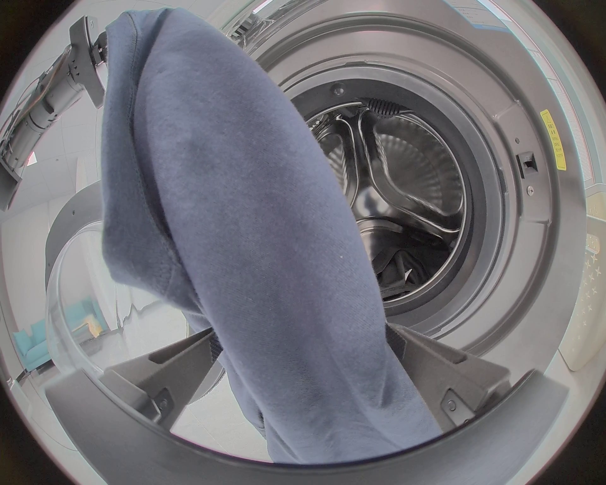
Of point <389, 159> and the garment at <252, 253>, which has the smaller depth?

the garment at <252, 253>

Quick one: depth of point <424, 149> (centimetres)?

roughly 31.5 cm

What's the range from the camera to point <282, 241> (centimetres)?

roughly 6.4 cm

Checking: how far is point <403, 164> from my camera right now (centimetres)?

roughly 34.9 cm

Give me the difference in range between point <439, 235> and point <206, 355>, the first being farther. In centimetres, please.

roughly 26.6 cm

